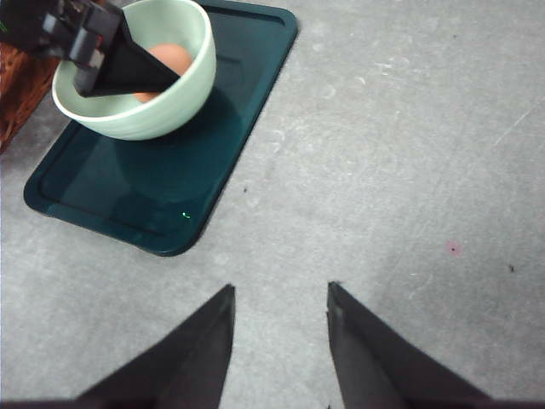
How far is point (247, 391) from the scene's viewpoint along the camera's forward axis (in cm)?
24.3

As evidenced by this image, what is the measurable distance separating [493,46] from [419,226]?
0.625ft

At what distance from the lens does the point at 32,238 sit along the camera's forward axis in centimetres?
31.2

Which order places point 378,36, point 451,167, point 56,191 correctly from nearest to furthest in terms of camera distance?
point 451,167
point 56,191
point 378,36

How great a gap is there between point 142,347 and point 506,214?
269 millimetres

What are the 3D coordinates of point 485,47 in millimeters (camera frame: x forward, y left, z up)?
(343, -183, 139)

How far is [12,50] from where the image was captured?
0.31 m

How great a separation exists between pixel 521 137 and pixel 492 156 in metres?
0.03

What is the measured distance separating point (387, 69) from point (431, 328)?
223mm

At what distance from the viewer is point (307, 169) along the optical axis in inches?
12.17

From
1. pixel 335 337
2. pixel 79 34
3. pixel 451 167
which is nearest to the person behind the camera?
pixel 335 337

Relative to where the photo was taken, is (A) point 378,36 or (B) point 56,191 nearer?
(B) point 56,191

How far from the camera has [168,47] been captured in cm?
32.0

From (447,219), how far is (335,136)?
10.9cm

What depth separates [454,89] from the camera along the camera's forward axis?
327 mm

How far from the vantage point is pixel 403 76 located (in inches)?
13.38

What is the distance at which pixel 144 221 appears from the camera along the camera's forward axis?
301 millimetres

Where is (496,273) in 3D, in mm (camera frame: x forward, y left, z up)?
(256, -143, -47)

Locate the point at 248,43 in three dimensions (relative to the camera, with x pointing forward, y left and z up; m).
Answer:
(0.377, 0.031, 0.156)

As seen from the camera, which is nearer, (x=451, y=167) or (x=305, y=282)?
(x=305, y=282)

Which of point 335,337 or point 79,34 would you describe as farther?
point 79,34

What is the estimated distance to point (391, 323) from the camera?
0.822 ft

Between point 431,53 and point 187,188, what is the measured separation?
0.25m
